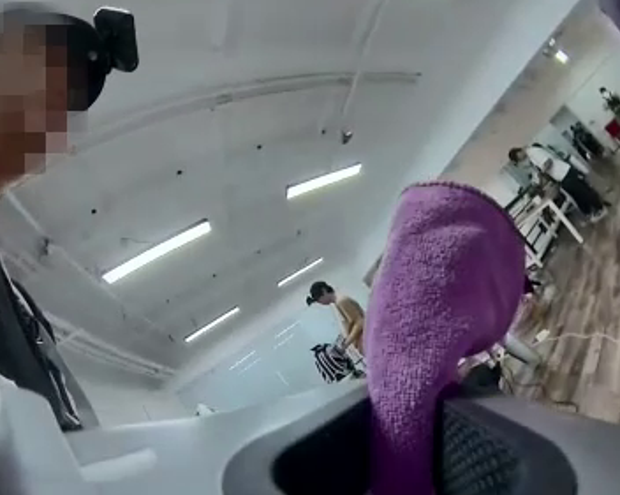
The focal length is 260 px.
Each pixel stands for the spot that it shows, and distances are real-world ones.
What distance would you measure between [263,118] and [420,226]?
3.51 m

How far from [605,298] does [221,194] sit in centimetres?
445.3

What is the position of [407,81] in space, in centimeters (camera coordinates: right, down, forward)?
(131.9, -256.1, 350.7)

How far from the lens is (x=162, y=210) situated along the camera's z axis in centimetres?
350.0

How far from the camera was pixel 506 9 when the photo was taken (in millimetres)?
1946

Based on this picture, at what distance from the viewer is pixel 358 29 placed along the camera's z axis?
2.45 meters

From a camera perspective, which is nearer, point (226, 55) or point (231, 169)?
point (226, 55)

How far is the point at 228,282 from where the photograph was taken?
6.03m

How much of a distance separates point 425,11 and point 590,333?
3813 millimetres

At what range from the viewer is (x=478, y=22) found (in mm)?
2316

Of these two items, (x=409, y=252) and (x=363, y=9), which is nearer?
(x=409, y=252)

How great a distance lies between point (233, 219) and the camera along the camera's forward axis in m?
4.50

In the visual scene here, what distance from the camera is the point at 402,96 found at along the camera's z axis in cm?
373.3

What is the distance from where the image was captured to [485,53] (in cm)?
244.7

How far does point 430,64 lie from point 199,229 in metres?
3.75

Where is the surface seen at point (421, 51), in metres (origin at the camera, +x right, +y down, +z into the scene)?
(1.348, -2.780, 3.020)

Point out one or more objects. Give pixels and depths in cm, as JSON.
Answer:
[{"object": "cloth", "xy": [437, 319], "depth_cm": 8.6}]

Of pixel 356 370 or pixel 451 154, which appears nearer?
pixel 356 370
